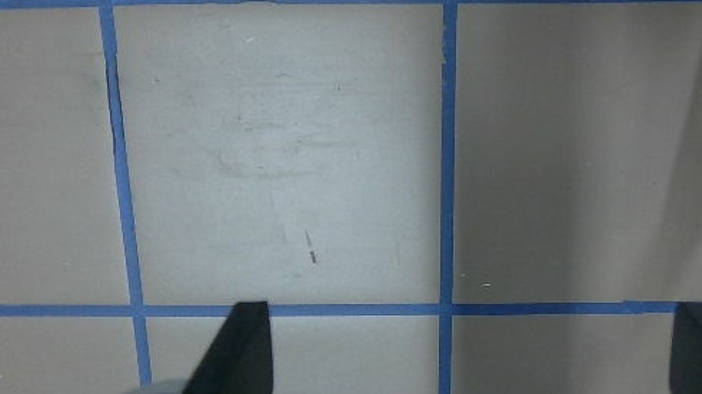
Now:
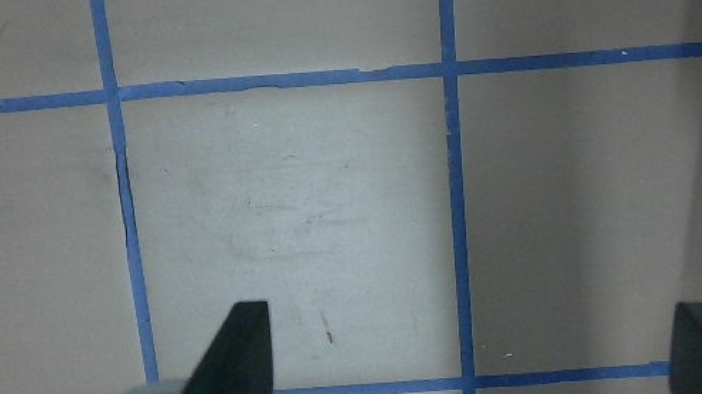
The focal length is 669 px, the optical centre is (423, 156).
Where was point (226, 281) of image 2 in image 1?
[213, 196]
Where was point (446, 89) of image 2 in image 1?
[445, 17]
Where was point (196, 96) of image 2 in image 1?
[191, 6]
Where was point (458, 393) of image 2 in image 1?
[435, 318]
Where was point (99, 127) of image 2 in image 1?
[90, 31]
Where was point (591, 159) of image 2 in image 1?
[584, 97]
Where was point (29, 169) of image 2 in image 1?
[17, 69]
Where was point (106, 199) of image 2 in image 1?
[95, 105]
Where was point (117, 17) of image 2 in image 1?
out of view
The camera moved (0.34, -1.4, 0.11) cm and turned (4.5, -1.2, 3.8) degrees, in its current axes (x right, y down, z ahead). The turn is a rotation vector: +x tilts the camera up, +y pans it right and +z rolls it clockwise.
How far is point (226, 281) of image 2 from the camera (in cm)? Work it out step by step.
Match in image 1: (213, 196)
Lens distortion: small
Without the rotation = (213, 196) rotated by (-4.5, 1.2, -3.8) degrees = (231, 262)
Disparity in y = 262 - 281 = -19 px
Pixels from centre = 262 - 156 = 106 px
Depth = (focal length × move down - pixels from centre × move ahead) / disparity = (669 × (-1.4) - 106 × 0.11) / (-19) = (-936.6 - 11.66) / (-19) = -948.26 / (-19) = 49.9 cm
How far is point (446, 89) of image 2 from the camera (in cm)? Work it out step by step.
Match in image 1: (445, 17)
Lens distortion: small
Without the rotation = (445, 17) rotated by (-4.5, 1.2, -3.8) degrees = (451, 69)
Disparity in y = 69 - 89 = -20 px
Pixels from centre = 69 - 156 = -87 px
Depth = (focal length × move down - pixels from centre × move ahead) / disparity = (669 × (-1.4) - (-87) × 0.11) / (-20) = (-936.6 - (-9.57)) / (-20) = -927.03 / (-20) = 46.4 cm
